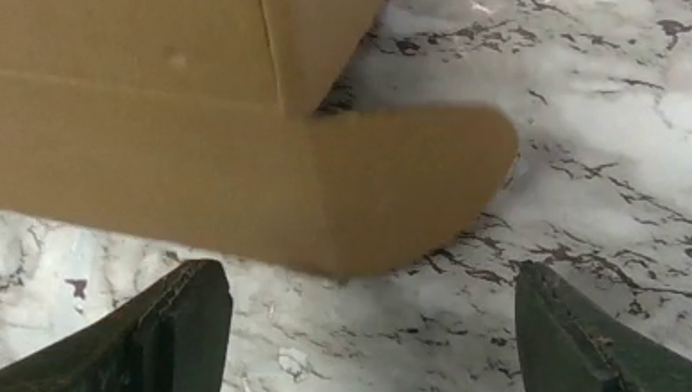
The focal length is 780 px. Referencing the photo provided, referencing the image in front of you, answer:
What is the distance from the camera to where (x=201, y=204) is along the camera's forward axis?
16.9 cm

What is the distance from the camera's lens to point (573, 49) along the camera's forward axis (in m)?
0.155

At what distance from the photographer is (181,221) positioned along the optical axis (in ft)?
0.577

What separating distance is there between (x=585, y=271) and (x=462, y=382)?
3.7 cm

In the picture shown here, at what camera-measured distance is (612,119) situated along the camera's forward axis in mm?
154

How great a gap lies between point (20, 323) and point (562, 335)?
0.528 feet

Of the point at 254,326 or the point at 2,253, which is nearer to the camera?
the point at 254,326

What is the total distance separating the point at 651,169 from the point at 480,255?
1.57 inches

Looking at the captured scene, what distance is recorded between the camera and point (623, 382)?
0.084m

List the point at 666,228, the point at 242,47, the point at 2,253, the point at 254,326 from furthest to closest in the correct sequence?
the point at 2,253, the point at 254,326, the point at 666,228, the point at 242,47

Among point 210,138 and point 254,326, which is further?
point 254,326

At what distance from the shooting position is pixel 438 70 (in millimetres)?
166

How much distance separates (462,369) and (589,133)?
0.058 m

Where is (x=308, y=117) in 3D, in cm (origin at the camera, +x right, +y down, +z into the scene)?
(-0.7, -1.4, 14.1)

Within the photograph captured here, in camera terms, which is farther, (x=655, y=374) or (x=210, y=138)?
(x=210, y=138)

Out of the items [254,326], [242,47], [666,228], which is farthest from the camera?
[254,326]

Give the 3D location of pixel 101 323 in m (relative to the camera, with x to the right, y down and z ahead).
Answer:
(-0.034, 0.018, 0.111)

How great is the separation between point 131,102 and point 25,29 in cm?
2.3

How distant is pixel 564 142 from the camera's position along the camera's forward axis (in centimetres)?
15.8

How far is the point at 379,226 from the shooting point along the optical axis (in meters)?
0.161

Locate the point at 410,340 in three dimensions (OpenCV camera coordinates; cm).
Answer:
(1.5, 3.2, 17.4)

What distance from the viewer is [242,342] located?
18.9 cm

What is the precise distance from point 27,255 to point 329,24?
0.383ft
